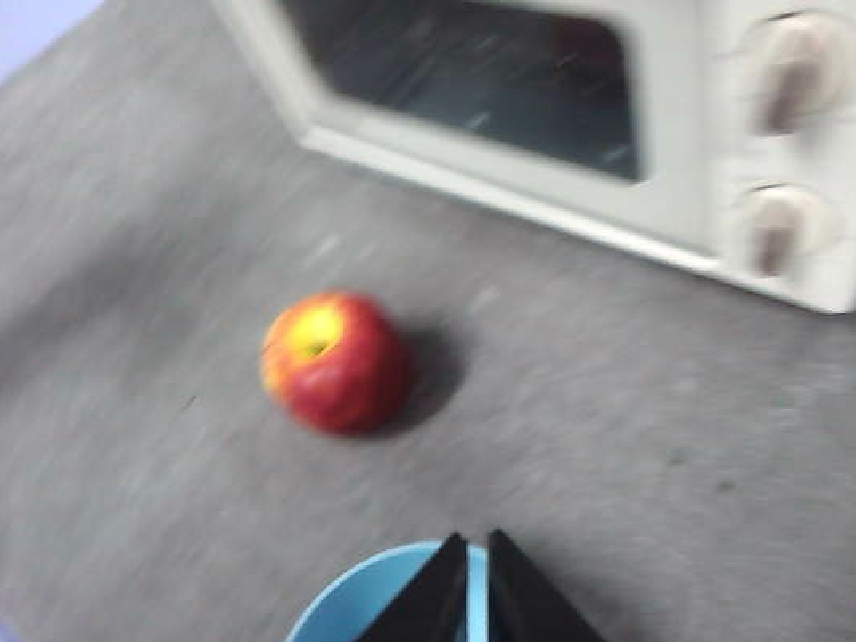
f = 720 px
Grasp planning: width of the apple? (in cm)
6.9
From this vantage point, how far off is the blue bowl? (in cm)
29.5
